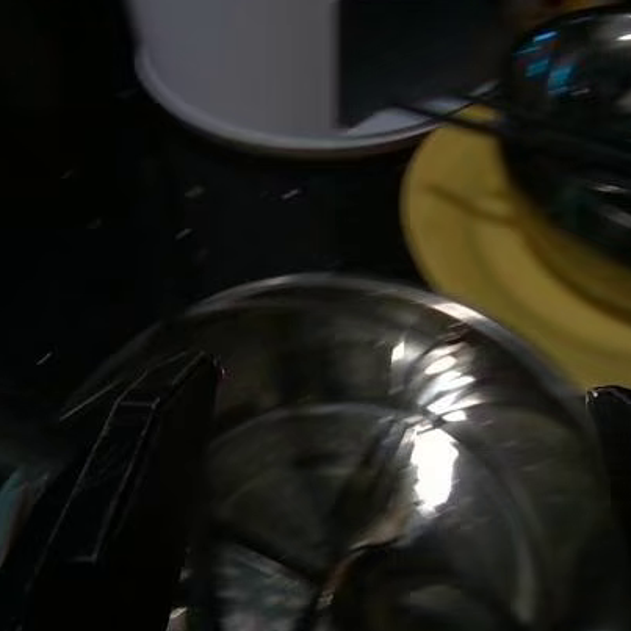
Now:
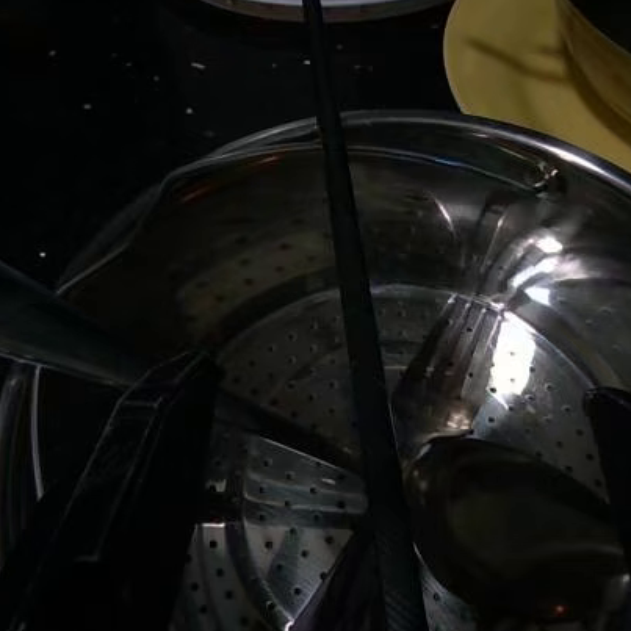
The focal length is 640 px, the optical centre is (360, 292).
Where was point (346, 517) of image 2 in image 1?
[285, 611]
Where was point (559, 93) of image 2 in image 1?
[507, 235]
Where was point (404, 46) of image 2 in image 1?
[376, 183]
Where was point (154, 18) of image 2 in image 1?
[159, 145]
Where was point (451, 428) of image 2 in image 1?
[381, 536]
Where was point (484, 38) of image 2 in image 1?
[442, 183]
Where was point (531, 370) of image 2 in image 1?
[453, 484]
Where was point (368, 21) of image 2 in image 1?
[346, 159]
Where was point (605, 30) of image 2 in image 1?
[533, 201]
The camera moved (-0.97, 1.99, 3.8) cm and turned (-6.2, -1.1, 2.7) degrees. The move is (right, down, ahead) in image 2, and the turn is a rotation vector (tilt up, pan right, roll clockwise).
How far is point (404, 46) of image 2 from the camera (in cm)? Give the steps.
In image 1: (376, 183)
Lens distortion: small
With the camera's turn undone = (376, 183) rotated by (6.2, 1.1, -2.7) degrees = (382, 109)
Parallax in y = 109 - 46 = 63 px
Pixels from centre = 109 - 292 = -183 px
Depth = (focal length * move down - pixels from centre * move ahead) / parallax = (640 * 1.99 - (-183) * 3.8) / 63 = (1273.6 - (-695.4)) / 63 = 1969 / 63 = 31.3 cm
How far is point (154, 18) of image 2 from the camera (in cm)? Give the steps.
In image 1: (159, 145)
Lens distortion: small
With the camera's turn undone = (159, 145) rotated by (6.2, 1.1, -2.7) degrees = (158, 81)
Parallax in y = 81 - 18 = 63 px
Pixels from centre = 81 - 292 = -211 px
Depth = (focal length * move down - pixels from centre * move ahead) / parallax = (640 * 1.99 - (-211) * 3.8) / 63 = (1273.6 - (-801.8)) / 63 = 2075.4 / 63 = 32.9 cm
